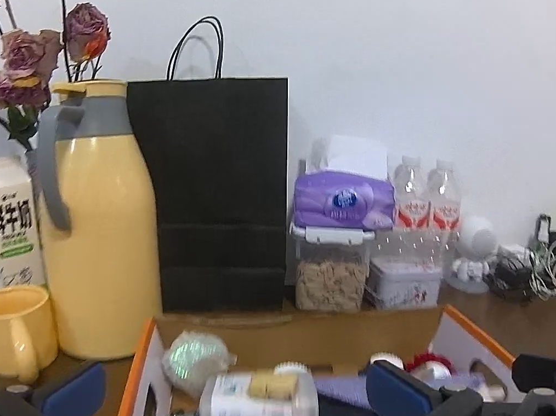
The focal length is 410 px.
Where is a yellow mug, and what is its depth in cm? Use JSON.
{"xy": [15, 330], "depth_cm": 36.6}
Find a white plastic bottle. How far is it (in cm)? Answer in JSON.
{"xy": [259, 415], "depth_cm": 26.0}
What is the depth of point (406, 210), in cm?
61.9
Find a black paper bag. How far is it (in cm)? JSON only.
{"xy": [220, 193], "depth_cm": 54.3}
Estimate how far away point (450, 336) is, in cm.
39.7
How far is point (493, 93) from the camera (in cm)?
60.3
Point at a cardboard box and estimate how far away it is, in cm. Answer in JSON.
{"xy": [294, 335], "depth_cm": 41.3}
